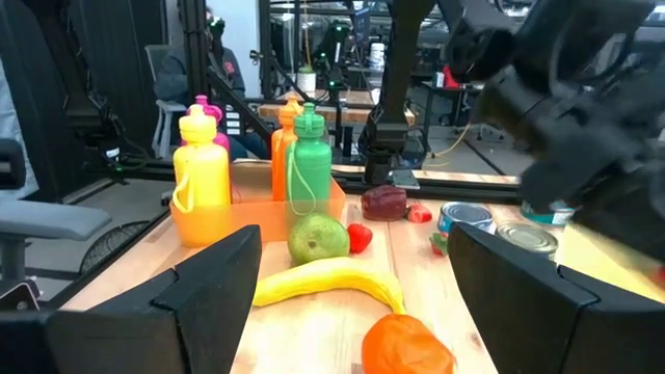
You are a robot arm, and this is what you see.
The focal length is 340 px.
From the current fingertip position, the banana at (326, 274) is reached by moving 16 mm to the left, 183 mm down and 237 mm forward.
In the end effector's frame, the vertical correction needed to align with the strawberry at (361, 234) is 185 mm down.
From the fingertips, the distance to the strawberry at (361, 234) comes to 386 mm.
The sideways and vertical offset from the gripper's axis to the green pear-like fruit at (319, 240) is 26 mm to the left and 158 mm down.
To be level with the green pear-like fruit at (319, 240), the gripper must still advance 274 mm.
